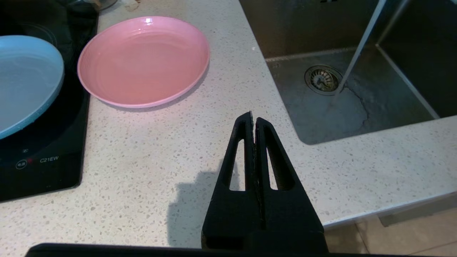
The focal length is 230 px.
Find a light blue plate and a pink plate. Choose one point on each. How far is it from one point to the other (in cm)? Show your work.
Light blue plate: pixel (30, 57), depth ≈ 35.6 cm
Pink plate: pixel (143, 61), depth ≈ 37.1 cm
Gap across the image ≈ 17.1 cm
Depth gap = 37.1 − 35.6 = 1.5 cm
Total distance = √(gap across the image² + depth gap²) = √(17.1² + 1.5²) = 17.2 cm
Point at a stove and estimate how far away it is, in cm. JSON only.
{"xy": [41, 151], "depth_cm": 28.6}
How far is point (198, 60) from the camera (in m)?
0.354
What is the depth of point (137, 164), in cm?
28.1
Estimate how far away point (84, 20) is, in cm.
40.3
